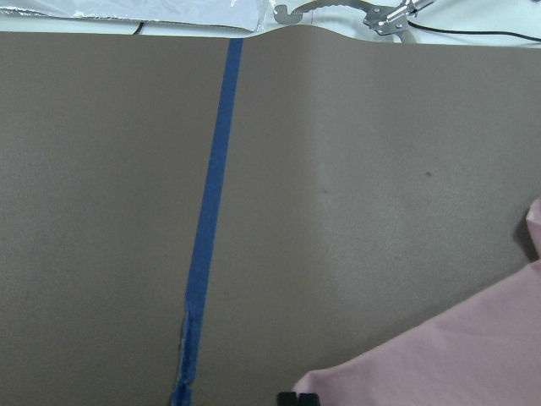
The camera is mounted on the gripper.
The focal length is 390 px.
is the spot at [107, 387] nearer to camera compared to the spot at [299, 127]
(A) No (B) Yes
B
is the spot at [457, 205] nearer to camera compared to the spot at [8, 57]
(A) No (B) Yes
B
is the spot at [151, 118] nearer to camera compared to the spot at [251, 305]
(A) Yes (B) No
B
